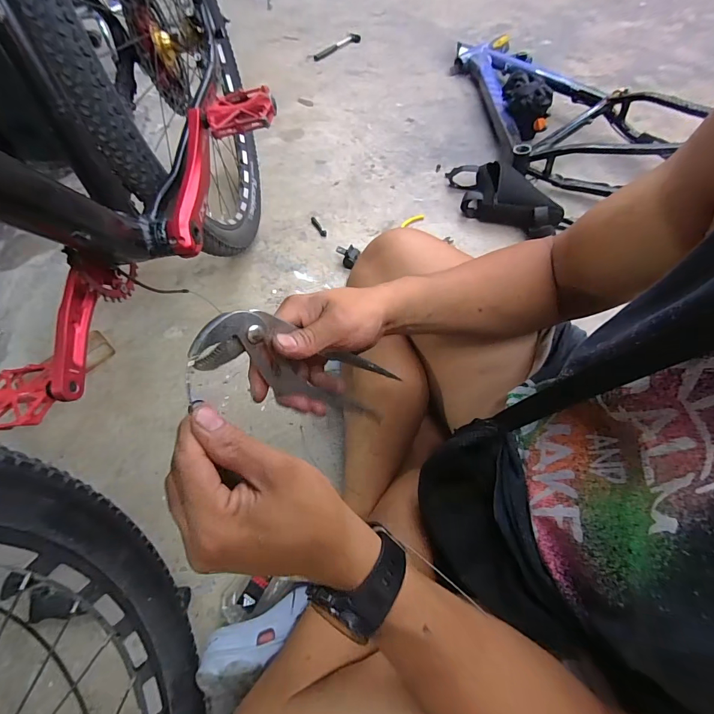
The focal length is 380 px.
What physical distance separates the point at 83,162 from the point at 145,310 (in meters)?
0.438

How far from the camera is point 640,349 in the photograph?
27.8 cm

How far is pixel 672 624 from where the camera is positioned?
228 mm

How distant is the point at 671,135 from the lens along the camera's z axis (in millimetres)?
1127

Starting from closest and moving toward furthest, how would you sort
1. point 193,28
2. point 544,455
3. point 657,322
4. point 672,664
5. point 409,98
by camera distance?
point 672,664 < point 657,322 < point 544,455 < point 193,28 < point 409,98

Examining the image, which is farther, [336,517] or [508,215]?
[508,215]

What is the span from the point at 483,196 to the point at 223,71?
27.76 inches

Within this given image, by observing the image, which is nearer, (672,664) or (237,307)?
(672,664)

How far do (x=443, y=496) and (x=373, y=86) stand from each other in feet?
4.828

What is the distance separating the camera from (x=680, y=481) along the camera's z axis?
26.0 cm

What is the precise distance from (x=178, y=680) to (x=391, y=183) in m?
1.080

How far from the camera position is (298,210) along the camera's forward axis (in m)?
0.974

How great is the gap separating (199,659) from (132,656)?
8.1cm

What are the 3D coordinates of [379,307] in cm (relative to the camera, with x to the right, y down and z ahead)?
(2.0, -4.5, 33.9)

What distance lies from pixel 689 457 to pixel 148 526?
2.204ft

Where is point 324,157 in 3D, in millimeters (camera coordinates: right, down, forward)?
(-97, -588, 1114)

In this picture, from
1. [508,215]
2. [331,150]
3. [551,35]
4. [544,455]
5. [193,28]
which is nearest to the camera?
[544,455]

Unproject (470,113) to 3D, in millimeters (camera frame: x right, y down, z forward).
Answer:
(371, -799, 1242)

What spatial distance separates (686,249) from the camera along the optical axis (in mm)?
306

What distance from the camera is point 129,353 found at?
758 millimetres

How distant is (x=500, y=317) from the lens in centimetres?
42.0

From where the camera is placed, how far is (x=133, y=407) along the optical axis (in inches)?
26.94

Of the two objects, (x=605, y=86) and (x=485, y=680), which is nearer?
(x=485, y=680)
